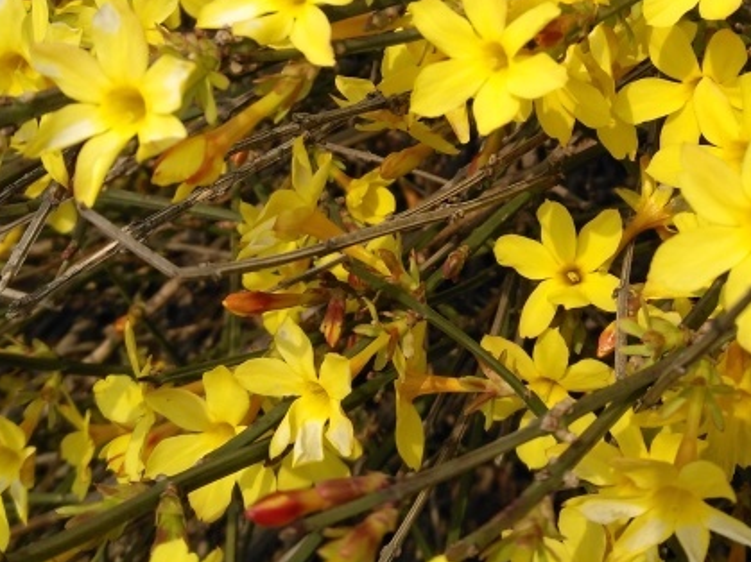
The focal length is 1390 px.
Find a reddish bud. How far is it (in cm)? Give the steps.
Position in the image: (312, 500)
Edge pixels: (246, 518), (388, 478)
Size in the image = √((388 - 246)² + (518 - 478)²) = 148 px
True size ≈ 1.7 cm
Depth = focal length × true size / size in the image = 1390 × 1.7 / 148 = 16.0 cm
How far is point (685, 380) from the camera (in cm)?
17.8
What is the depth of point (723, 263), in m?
0.171
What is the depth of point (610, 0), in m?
0.203
